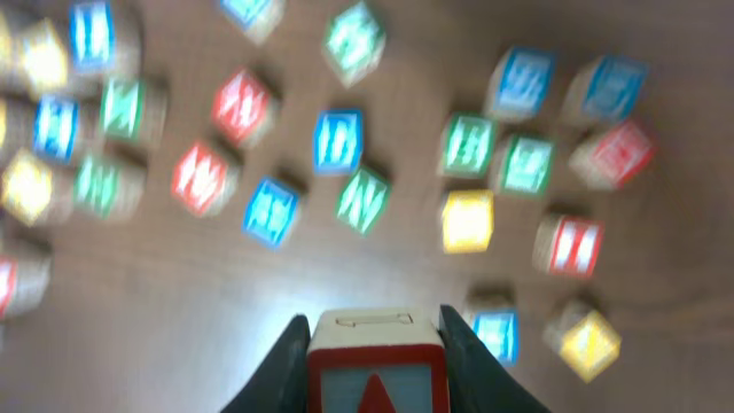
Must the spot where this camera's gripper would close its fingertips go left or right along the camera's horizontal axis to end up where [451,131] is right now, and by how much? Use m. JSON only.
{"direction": "right", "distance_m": 0.059}

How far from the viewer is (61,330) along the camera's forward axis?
1.002ft

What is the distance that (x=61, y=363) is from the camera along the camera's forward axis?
30.7 centimetres

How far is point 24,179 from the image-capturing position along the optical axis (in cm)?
26.7

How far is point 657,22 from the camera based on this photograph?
26.9cm

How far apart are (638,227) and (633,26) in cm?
14.8

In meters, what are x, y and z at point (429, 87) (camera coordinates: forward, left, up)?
(0.280, -0.050, 0.088)

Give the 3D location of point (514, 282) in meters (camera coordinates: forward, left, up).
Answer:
(0.285, -0.116, -0.060)

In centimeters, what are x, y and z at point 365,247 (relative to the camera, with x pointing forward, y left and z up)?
(28.9, -0.1, -3.3)

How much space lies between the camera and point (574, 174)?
0.913 feet

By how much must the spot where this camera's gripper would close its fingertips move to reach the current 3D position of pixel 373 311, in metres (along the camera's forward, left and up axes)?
(-0.001, -0.003, 0.008)

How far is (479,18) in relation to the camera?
27.5cm

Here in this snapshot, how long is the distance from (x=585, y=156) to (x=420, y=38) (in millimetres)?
146

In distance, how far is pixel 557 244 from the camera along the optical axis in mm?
253

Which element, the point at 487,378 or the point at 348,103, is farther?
the point at 348,103

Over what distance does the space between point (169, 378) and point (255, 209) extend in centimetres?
16.9

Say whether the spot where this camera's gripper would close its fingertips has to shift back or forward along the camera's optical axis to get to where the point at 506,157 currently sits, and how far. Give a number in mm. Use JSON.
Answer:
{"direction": "forward", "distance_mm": 156}

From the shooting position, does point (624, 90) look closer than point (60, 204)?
Yes

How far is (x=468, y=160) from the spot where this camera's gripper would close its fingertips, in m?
0.183

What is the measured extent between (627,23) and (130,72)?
0.374 metres

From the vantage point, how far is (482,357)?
2.64 inches

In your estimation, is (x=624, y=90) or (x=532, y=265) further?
(x=532, y=265)

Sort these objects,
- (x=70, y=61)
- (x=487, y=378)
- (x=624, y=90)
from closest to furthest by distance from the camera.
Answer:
(x=487, y=378) → (x=624, y=90) → (x=70, y=61)

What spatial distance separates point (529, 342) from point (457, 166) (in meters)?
0.152

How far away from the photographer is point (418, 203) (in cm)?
28.5

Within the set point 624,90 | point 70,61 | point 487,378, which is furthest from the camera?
point 70,61

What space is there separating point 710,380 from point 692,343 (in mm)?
31
